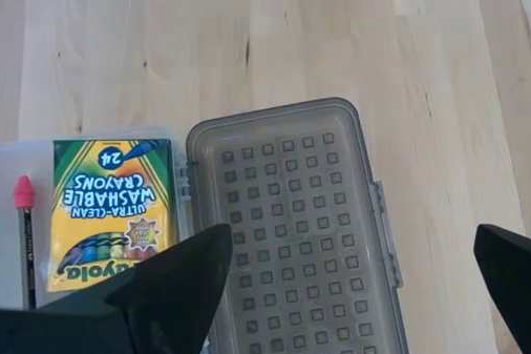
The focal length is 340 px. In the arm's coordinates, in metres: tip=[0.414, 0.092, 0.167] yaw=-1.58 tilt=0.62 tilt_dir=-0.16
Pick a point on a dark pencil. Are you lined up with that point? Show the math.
Dark pencil: at (25, 247)
Spot straight below the gripper: (306, 264)
Gap right in the image ≈ -0.207 m
Gap up in the image ≈ 0.010 m
Image right, in the arm's axes = (cos(yaw), sin(yaw)) = (cos(-1.58), sin(-1.58)) = (-0.009, -1.000)
Image up, in the arm's axes = (-sin(yaw), cos(yaw)) = (1.000, -0.009)
Move = gap right * image right + gap up * image up = -0.207 * (-0.009, -1.000) + 0.010 * (1.000, -0.009) = (0.012, 0.207) m
Goal = tip + move = (0.414, 0.092) + (0.012, 0.207) = (0.426, 0.299) m
Length of the move = sqrt(0.012^2 + 0.207^2) = 0.207 m
Lined up (within 0.02 m)? 0.207 >= 0.02, so no
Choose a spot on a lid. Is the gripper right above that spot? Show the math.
Lid: at (295, 242)
Spot straight below the gripper: (306, 264)
Gap right in the image ≈ -0.009 m
Gap up in the image ≈ 0.018 m
Image right, in the arm's axes = (cos(yaw), sin(yaw)) = (cos(-1.58), sin(-1.58)) = (-0.009, -1.000)
Image up, in the arm's axes = (-sin(yaw), cos(yaw)) = (1.000, -0.009)
Move = gap right * image right + gap up * image up = -0.009 * (-0.009, -1.000) + 0.018 * (1.000, -0.009) = (0.018, 0.009) m
Goal = tip + move = (0.414, 0.092) + (0.018, 0.009) = (0.432, 0.101) m
Length of the move = sqrt(0.018^2 + 0.009^2) = 0.02012 m
Lined up (within 0.02 m)? 0.02012 >= 0.02, so no
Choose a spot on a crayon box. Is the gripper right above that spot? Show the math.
Crayon box: at (113, 210)
Spot straight below the gripper: (306, 264)
Gap right in the image ≈ -0.129 m
Gap up in the image ≈ 0.032 m
Image right, in the arm's axes = (cos(yaw), sin(yaw)) = (cos(-1.58), sin(-1.58)) = (-0.009, -1.000)
Image up, in the arm's axes = (-sin(yaw), cos(yaw)) = (1.000, -0.009)
Move = gap right * image right + gap up * image up = -0.129 * (-0.009, -1.000) + 0.032 * (1.000, -0.009) = (0.033, 0.129) m
Goal = tip + move = (0.414, 0.092) + (0.033, 0.129) = (0.447, 0.221) m
Length of the move = sqrt(0.033^2 + 0.129^2) = 0.133 m
Lined up (within 0.02 m)? 0.133 >= 0.02, so no
